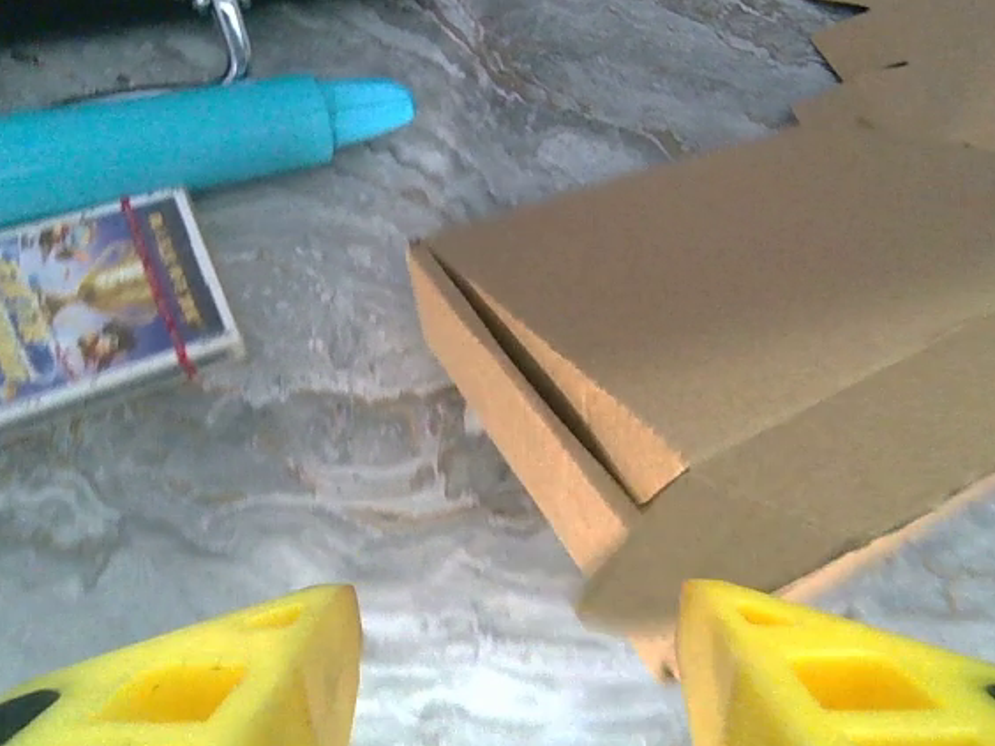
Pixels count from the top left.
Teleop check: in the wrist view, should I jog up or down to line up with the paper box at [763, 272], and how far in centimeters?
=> 1.3 cm up
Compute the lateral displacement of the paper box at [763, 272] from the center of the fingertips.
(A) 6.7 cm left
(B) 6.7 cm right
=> (B) 6.7 cm right
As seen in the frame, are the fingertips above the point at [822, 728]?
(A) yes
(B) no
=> (A) yes
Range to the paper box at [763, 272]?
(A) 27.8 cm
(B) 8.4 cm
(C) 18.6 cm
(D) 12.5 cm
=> (C) 18.6 cm
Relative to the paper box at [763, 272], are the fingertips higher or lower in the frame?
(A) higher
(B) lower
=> (B) lower
